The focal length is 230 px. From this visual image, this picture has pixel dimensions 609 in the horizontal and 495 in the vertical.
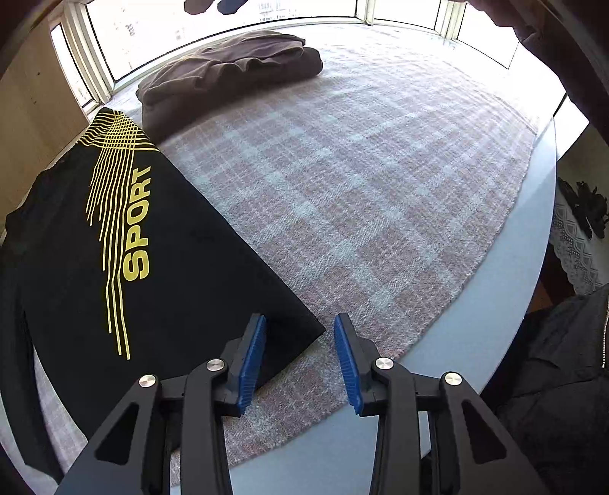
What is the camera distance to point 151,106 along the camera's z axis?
0.562 feet

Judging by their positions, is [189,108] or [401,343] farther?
[189,108]

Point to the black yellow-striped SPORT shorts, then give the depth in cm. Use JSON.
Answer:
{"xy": [114, 244], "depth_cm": 14.3}

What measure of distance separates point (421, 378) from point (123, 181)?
0.264 m

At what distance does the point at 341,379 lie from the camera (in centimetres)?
11.3

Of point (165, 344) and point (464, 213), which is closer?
point (165, 344)

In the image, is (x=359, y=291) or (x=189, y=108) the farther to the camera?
(x=189, y=108)

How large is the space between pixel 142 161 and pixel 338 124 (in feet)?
0.638

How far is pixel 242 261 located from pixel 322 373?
0.077m

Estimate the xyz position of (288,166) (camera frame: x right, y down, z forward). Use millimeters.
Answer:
(-10, -71, 172)

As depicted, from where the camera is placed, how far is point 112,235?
0.479 feet

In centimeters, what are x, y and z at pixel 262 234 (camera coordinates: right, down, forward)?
(-2.6, -1.5, 14.9)

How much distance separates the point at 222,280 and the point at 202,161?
0.385ft

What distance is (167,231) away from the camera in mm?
143

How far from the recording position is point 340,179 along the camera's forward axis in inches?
6.55

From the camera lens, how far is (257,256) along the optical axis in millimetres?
132

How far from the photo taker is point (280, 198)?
0.525 ft

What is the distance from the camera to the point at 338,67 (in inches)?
10.20
